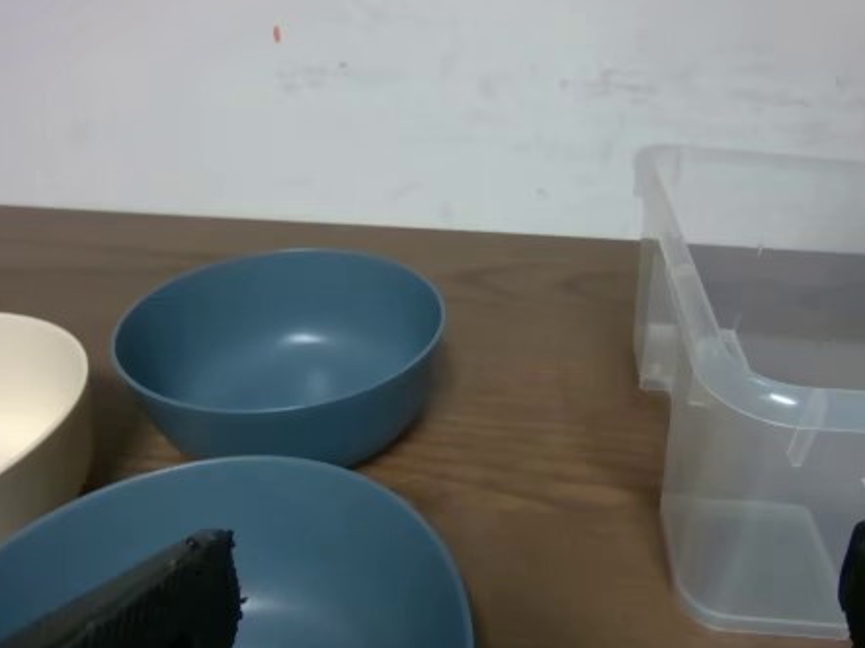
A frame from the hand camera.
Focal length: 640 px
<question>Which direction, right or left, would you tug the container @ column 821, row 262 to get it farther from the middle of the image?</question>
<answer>right</answer>
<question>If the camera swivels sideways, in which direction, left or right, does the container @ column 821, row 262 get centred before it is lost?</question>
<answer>right</answer>
